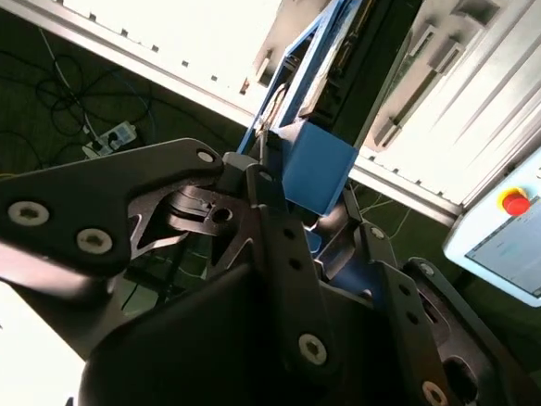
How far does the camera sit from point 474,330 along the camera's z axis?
101mm

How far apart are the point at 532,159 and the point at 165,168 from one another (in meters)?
0.518

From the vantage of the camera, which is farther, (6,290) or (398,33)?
(398,33)

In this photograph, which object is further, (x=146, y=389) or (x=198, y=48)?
(x=198, y=48)

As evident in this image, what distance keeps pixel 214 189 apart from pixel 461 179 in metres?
0.505

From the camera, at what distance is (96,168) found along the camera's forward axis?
0.085 meters

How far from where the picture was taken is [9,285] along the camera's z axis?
0.209 feet

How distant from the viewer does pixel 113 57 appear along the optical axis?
45.4 cm

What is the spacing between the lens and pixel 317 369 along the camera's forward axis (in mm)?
63

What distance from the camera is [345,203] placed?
0.138 metres

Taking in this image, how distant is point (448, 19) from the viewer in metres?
0.405

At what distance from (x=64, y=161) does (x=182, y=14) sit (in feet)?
4.224

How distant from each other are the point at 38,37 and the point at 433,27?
1.347m

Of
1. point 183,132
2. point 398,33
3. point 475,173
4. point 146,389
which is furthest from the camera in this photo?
point 183,132

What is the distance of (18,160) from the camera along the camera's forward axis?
148.4 cm

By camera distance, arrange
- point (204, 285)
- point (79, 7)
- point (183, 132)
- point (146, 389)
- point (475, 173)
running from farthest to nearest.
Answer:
point (183, 132) → point (475, 173) → point (79, 7) → point (204, 285) → point (146, 389)

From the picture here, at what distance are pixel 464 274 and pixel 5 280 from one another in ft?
6.344

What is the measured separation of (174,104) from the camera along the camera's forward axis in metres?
1.340

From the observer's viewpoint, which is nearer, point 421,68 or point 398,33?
point 398,33

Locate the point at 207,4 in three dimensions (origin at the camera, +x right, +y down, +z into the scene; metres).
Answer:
(-0.074, -0.231, 0.418)

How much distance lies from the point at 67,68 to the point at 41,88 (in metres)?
0.141

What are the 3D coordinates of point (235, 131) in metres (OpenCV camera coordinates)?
(-0.132, -0.273, 1.388)

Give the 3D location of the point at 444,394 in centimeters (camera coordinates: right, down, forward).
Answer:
(3.4, 3.8, 7.2)
